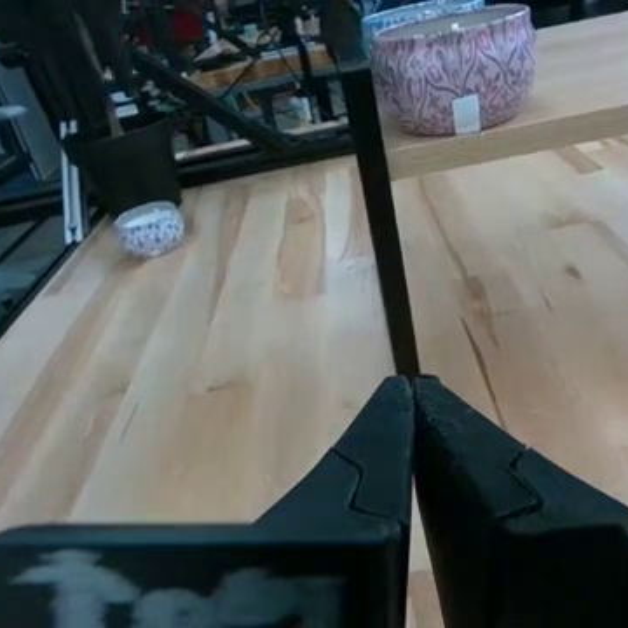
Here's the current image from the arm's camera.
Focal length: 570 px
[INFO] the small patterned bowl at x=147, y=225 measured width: 6.2 cm.
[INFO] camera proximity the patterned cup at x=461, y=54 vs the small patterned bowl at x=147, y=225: The patterned cup.
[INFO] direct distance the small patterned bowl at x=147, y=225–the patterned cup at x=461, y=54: 42.3 cm.
